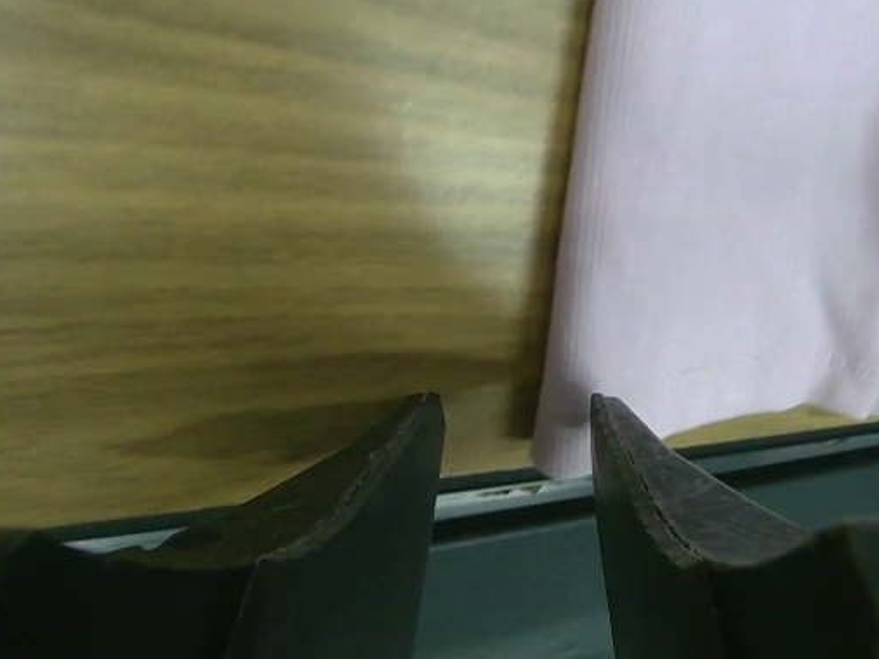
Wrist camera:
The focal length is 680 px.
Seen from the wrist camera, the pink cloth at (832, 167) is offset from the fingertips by eight centimetres to the right.
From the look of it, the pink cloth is seventeen centimetres from the camera.
